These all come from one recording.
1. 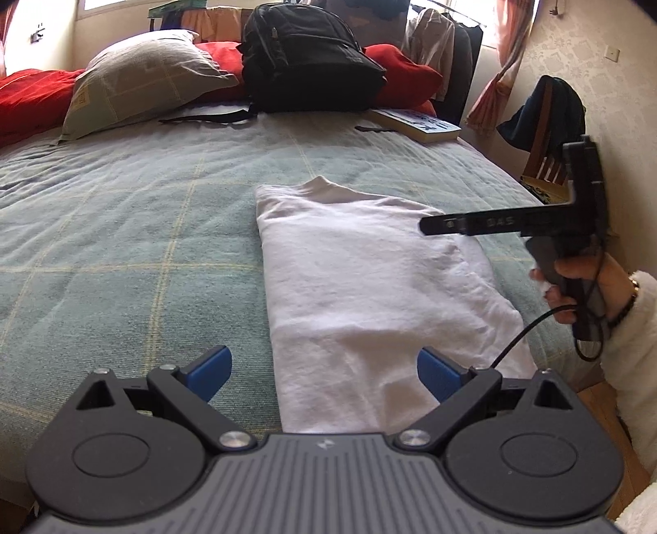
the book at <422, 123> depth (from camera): 74.0 centimeters.
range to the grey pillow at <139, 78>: 50.2 centimeters.
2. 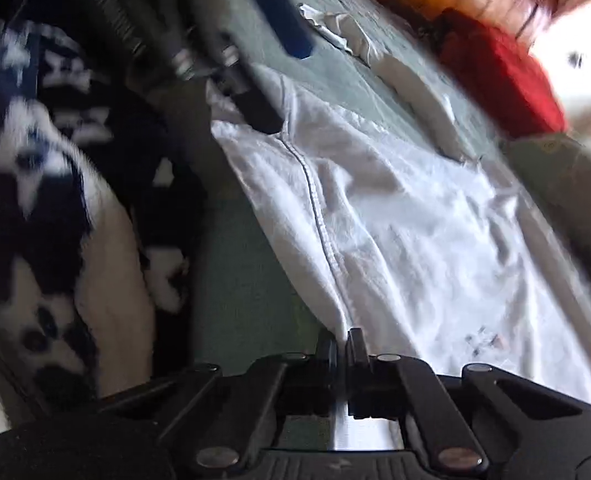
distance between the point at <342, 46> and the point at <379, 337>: 45.9 centimeters.
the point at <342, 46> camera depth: 51.9 centimeters.
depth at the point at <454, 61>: 109.0 centimeters.
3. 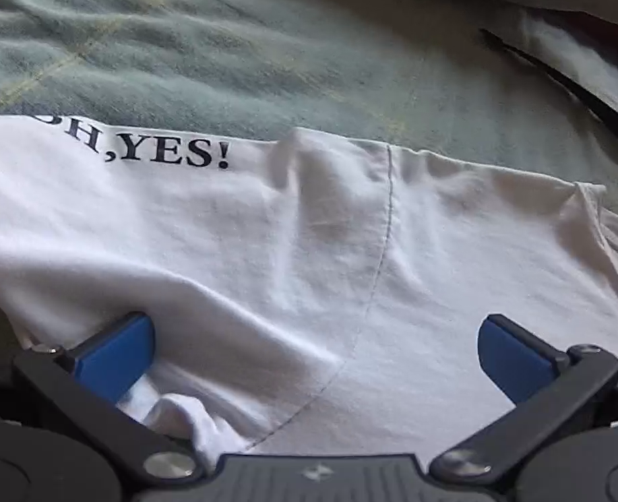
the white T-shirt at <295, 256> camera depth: 18.7 centimeters.
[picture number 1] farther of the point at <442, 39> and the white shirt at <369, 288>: The point at <442, 39>.
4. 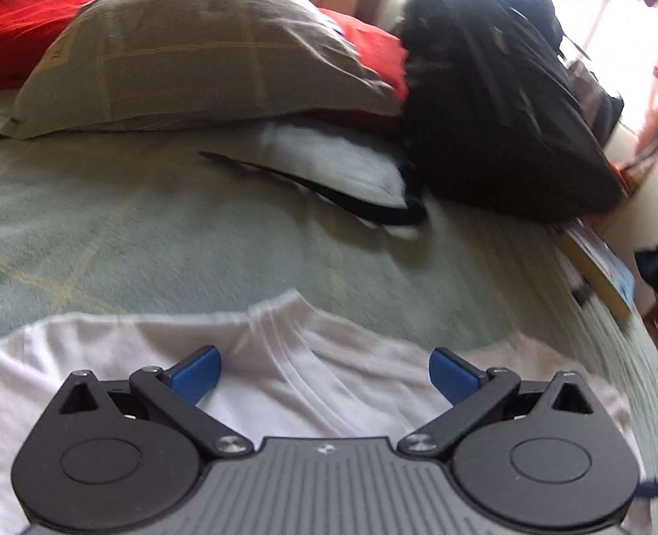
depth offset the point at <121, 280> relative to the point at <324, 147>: -18.9 centimeters.
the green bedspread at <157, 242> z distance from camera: 17.7 centimeters.
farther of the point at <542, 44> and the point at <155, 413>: The point at <542, 44>.
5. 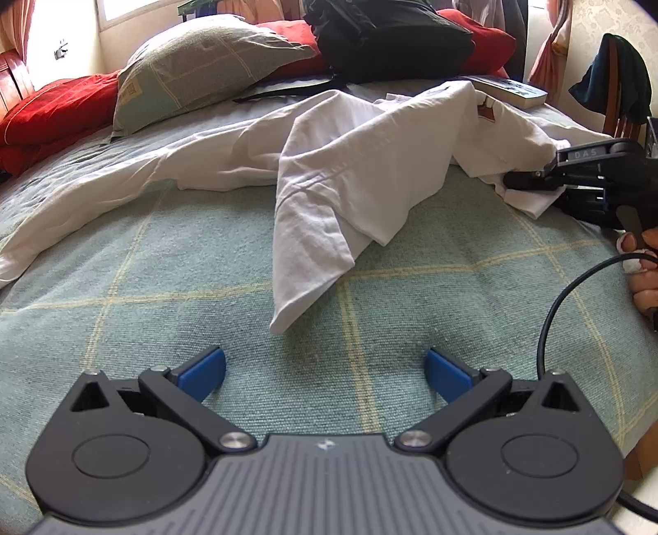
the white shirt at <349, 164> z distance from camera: 17.7 centimeters.
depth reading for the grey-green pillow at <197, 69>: 47.0 centimeters.
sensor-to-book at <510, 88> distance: 54.0 centimeters.
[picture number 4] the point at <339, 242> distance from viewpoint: 22.9 centimeters.
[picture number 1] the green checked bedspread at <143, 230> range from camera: 27.4 centimeters.
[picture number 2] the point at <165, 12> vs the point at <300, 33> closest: The point at <165, 12>.
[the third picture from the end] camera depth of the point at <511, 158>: 27.5 centimeters.
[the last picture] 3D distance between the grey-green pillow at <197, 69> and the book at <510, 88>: 71.3 centimeters.
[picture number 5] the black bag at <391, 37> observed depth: 43.5 centimeters.
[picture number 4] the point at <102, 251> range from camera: 15.7 centimeters.
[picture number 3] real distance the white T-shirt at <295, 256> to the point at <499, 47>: 28.4 centimeters.
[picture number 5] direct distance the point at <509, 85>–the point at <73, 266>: 94.2 centimeters.
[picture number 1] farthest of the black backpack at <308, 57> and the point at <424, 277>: The black backpack at <308, 57>.
